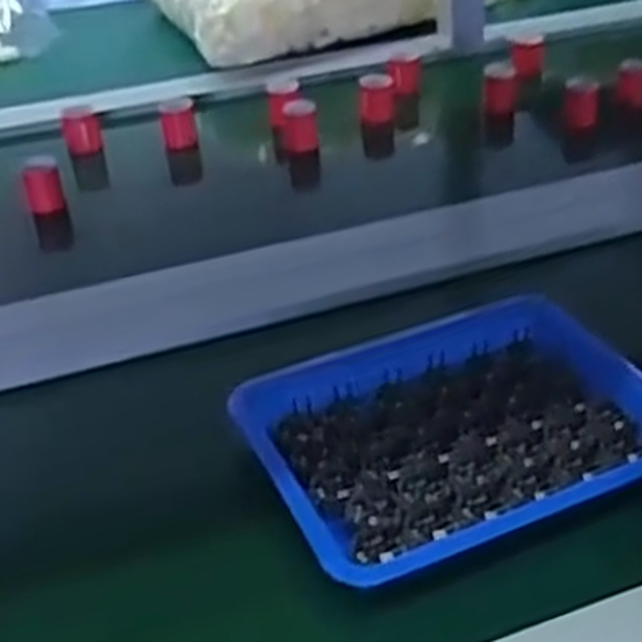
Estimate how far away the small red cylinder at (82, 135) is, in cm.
94.2
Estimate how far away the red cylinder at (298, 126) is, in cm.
93.2
